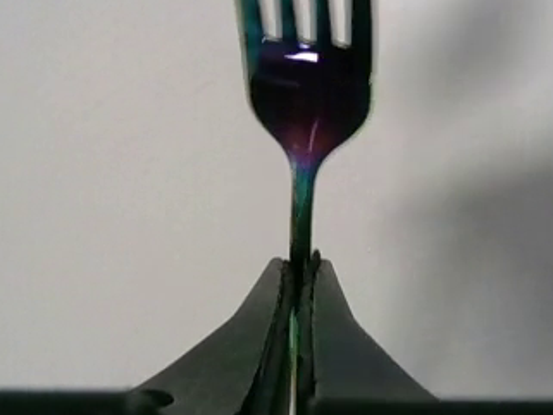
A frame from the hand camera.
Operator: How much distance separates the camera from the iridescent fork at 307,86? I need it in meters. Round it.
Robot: 0.12 meters
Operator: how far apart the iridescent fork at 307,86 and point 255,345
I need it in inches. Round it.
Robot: 2 inches
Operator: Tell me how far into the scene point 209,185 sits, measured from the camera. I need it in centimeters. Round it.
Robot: 23 centimeters
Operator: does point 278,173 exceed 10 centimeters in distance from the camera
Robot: Yes
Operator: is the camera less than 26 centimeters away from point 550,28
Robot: Yes
